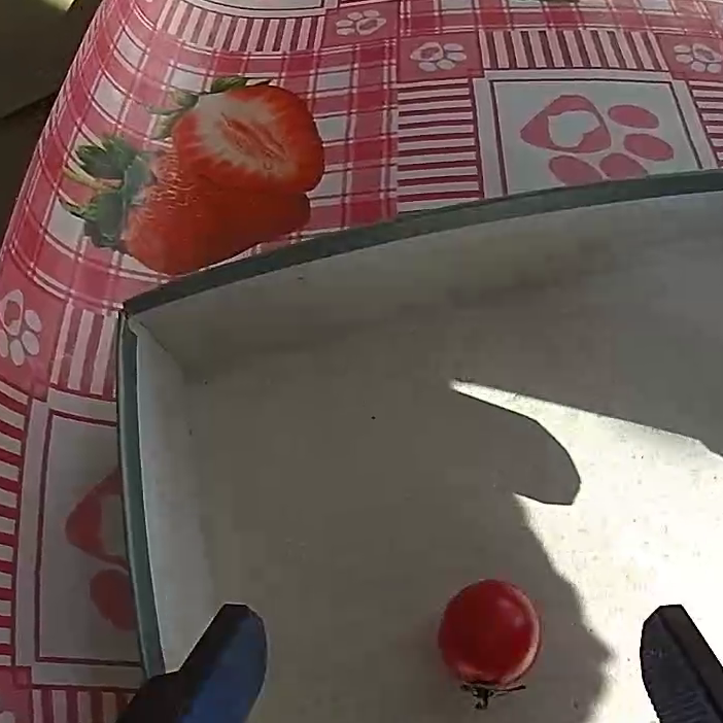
If the robot picked up the shallow rectangular white tray near x=614, y=400, it would carry it to the red cherry tomato near x=488, y=627 by moving it to the left in the frame.
Vertical direction of the red cherry tomato near x=488, y=627 from the shallow rectangular white tray near x=614, y=400 in the frame: down
